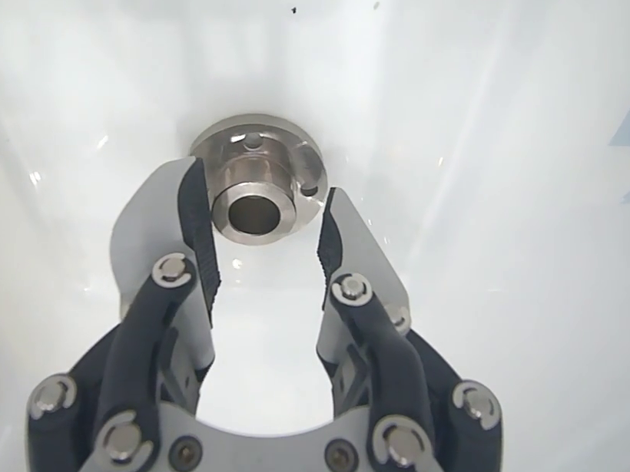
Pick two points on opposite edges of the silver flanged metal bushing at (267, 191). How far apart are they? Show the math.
Physical span ≈ 4.6 cm
Edge pixels: (243, 115), (283, 238)
Apparent span = √((283 − 243)² + (238 − 115)²) = 129 px
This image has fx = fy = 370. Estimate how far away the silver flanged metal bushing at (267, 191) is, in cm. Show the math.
Distance from the camera = focal length × physical span ÷ apparent span = 370 × 4.6 ÷ 129 = 13.2 cm
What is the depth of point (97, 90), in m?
0.126
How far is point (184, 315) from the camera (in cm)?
8.5
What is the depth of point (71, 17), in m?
0.111
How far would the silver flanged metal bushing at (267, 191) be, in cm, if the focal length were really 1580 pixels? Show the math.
Distance from the camera = focal length × physical span ÷ apparent span = 1580 × 4.6 ÷ 129 = 56.3 cm
